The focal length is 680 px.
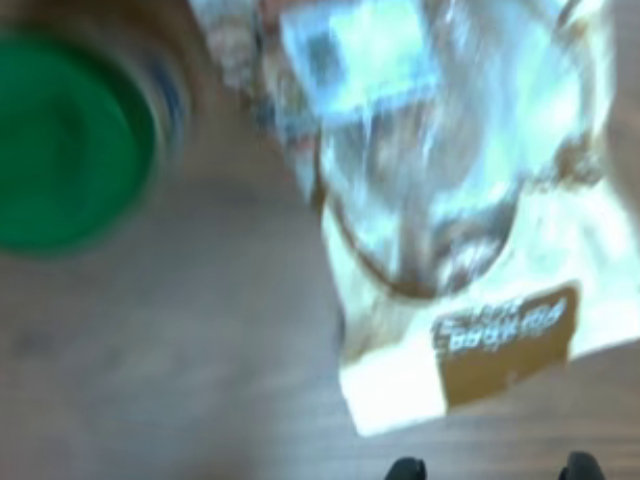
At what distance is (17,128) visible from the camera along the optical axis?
8.40 inches

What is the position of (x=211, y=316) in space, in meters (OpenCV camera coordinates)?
(-0.049, 0.036, 0.331)

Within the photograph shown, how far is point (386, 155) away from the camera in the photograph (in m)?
0.27

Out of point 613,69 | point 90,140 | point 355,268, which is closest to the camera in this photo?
point 90,140

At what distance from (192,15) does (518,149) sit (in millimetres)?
138

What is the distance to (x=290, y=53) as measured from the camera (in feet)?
0.82

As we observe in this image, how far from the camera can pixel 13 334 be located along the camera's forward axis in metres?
0.34

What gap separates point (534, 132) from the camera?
266 millimetres

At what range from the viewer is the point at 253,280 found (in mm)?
323

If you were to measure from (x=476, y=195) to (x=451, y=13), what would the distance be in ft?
0.24

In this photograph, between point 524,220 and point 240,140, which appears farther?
point 240,140

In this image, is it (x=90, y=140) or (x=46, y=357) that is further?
(x=46, y=357)

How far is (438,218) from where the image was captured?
284mm

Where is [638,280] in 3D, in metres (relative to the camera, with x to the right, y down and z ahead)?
(0.153, 0.019, 0.305)

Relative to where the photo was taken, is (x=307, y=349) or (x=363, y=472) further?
(x=363, y=472)

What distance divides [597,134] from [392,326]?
12.1cm

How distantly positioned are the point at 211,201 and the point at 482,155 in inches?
4.70

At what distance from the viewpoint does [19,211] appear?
223 mm

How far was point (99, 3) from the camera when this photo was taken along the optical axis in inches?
11.04

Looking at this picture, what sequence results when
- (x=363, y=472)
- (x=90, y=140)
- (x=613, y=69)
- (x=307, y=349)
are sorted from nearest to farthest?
(x=90, y=140) < (x=613, y=69) < (x=307, y=349) < (x=363, y=472)

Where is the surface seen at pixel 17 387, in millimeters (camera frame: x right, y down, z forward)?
(-141, 70, 352)

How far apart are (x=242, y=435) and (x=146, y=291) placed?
3.58 inches

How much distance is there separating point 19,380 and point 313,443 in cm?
14.3
